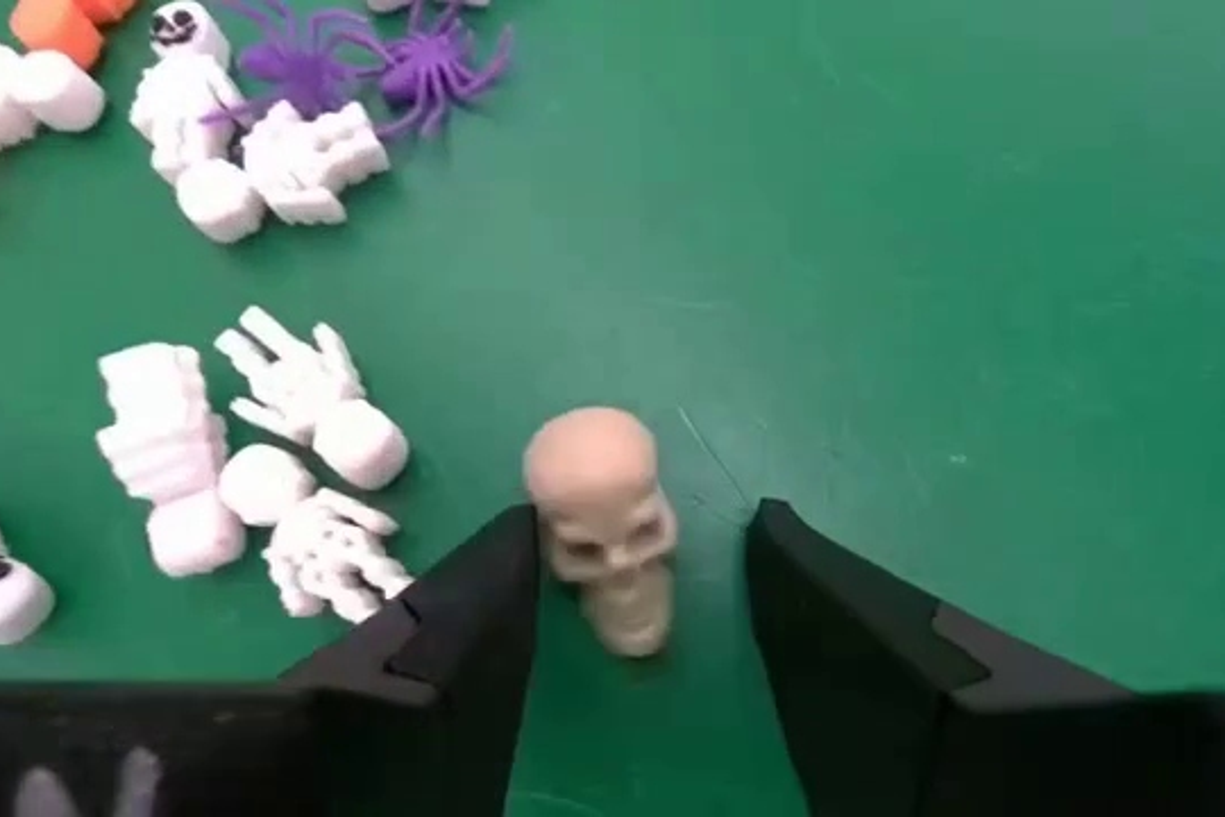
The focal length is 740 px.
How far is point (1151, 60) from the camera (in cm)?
11.9
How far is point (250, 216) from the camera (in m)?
0.125
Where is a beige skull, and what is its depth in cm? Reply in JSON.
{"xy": [602, 523], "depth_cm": 9.6}
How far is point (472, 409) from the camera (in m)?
0.115
